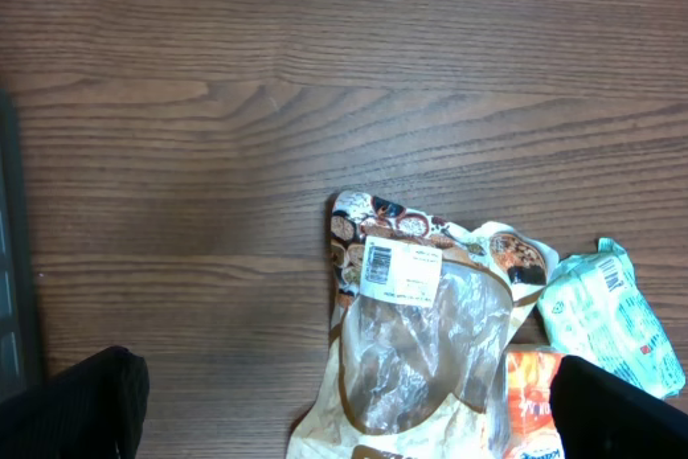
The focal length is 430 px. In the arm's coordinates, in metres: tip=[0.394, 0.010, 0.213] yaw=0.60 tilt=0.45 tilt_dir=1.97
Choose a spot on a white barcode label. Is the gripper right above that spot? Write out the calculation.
White barcode label: at (401, 266)
Where the gripper would land: (314, 264)
Error right in the image ≈ 0.054 m
Error up in the image ≈ 0.004 m
Image right, in the arm's axes = (cos(yaw), sin(yaw)) = (cos(0.60), sin(0.60)) = (0.825, 0.565)
Image up, in the arm's axes = (-sin(yaw), cos(yaw)) = (-0.565, 0.825)
Move = error right · image right + error up · image up = 0.054 · (0.825, 0.565) + 0.004 · (-0.565, 0.825) = (0.042, 0.034) m
Target = tip + move = (0.394, 0.010) + (0.042, 0.034) = (0.436, 0.044) m
Distance to move = √(0.042² + 0.034²) = 0.054 m
Lined up (within 0.02 m)? 0.054 ≥ 0.02, so no
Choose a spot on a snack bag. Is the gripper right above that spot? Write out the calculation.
Snack bag: at (601, 322)
Where the gripper would land: (314, 264)
Error right in the image ≈ 0.210 m
Error up in the image ≈ -0.040 m
Image right, in the arm's axes = (cos(yaw), sin(yaw)) = (cos(0.60), sin(0.60)) = (0.825, 0.565)
Image up, in the arm's axes = (-sin(yaw), cos(yaw)) = (-0.565, 0.825)
Move = error right · image right + error up · image up = 0.210 · (0.825, 0.565) + (-0.040) · (-0.565, 0.825) = (0.196, 0.086) m
Target = tip + move = (0.394, 0.010) + (0.196, 0.086) = (0.590, 0.096) m
Distance to move = √(0.196² + 0.086²) = 0.214 m
Lined up (within 0.02 m)? 0.214 ≥ 0.02, so no
